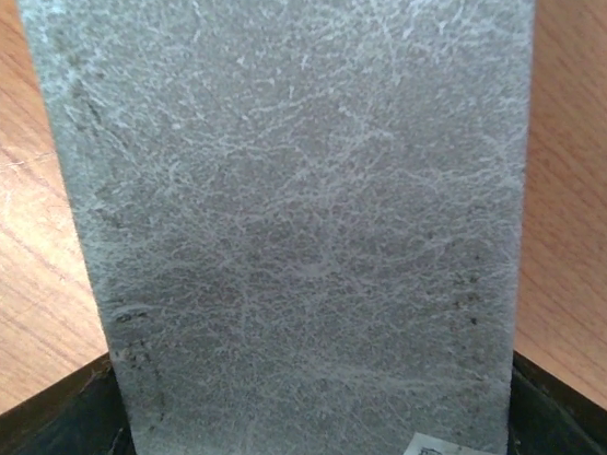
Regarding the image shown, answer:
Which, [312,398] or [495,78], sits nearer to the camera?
[495,78]

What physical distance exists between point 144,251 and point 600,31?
0.095m

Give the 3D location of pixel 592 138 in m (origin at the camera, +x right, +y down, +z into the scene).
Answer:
(0.062, -0.019, 0.089)

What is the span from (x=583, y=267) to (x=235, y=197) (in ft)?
0.278

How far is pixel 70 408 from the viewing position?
0.068m

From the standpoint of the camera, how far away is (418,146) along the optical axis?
5.8 cm

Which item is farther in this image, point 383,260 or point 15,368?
point 15,368

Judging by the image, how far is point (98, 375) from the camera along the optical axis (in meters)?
0.076

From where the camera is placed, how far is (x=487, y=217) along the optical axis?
2.41 inches

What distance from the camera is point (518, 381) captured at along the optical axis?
7.7 centimetres

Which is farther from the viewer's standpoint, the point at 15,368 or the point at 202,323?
the point at 15,368

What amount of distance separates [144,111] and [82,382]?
47mm

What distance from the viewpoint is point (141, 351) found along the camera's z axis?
74mm

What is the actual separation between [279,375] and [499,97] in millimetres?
55

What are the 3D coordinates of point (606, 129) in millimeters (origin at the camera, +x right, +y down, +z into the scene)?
(64, -21, 88)

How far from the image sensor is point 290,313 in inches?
2.75

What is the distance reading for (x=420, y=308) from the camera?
67mm

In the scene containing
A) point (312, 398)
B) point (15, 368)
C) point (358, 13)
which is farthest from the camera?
point (15, 368)

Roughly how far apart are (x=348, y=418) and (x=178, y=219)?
0.149 ft

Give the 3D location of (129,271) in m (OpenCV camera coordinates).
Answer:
(-0.028, 0.007, 0.068)

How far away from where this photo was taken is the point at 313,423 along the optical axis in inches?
3.04

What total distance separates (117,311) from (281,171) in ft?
0.119

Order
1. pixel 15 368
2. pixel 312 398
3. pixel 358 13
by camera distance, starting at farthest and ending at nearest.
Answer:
pixel 15 368 > pixel 312 398 > pixel 358 13
